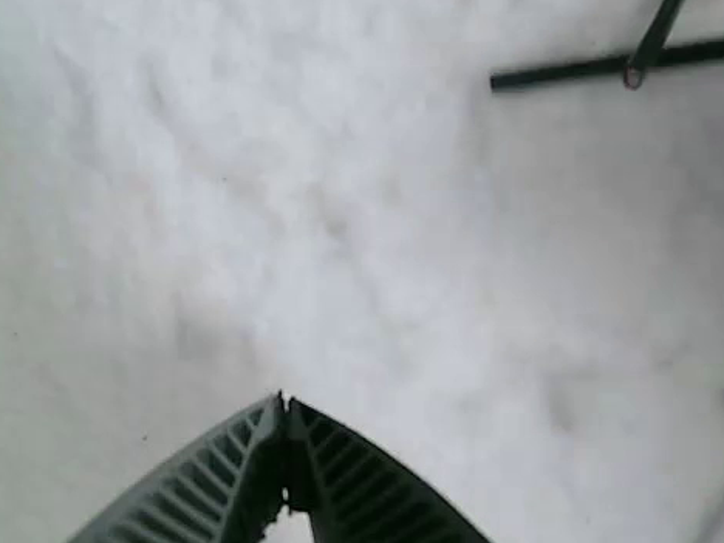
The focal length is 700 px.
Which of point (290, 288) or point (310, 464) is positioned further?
point (290, 288)

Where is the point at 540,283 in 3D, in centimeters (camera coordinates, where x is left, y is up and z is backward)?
(-3.8, -0.3, -15.1)

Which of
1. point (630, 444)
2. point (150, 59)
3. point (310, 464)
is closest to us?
point (310, 464)

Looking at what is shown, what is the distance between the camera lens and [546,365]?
15.0cm

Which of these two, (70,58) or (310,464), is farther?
(70,58)

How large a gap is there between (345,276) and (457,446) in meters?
0.045

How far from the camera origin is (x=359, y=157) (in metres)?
0.158

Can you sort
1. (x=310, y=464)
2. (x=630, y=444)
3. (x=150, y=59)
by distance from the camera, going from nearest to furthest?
(x=310, y=464), (x=630, y=444), (x=150, y=59)

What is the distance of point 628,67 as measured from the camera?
0.149m

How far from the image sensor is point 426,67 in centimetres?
15.7

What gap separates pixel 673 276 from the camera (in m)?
0.147

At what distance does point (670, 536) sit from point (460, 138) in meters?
0.093

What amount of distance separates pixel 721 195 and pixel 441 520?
0.309 feet

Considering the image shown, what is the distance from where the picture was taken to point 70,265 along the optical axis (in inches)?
6.63

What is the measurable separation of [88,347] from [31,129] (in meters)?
0.056

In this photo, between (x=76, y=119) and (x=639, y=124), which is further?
(x=76, y=119)

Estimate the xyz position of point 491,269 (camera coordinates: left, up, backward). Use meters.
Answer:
(-0.028, 0.000, -0.153)

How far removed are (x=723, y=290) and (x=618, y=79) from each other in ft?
0.158

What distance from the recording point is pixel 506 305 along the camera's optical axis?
0.152 metres

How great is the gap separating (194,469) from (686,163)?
0.373 feet

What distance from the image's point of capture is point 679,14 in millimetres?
149

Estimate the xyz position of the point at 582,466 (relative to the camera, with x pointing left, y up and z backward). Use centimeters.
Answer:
(-4.6, -4.1, -14.8)

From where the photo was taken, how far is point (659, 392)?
146mm
